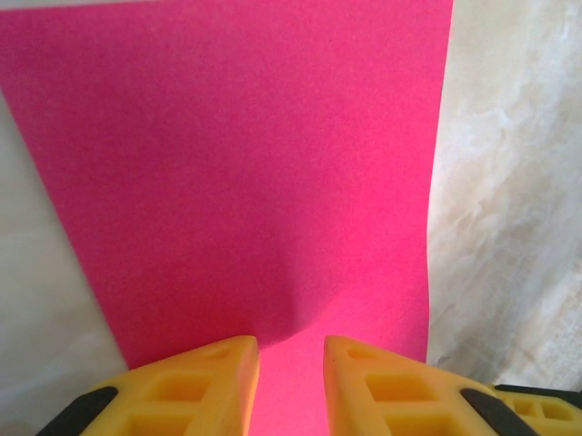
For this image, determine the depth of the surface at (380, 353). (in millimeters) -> about 78 millimeters
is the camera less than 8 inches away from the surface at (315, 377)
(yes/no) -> yes
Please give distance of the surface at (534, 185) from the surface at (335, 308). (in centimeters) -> about 11 centimeters
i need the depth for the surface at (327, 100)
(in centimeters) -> about 8 centimeters
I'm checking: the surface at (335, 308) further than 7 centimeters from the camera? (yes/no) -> yes
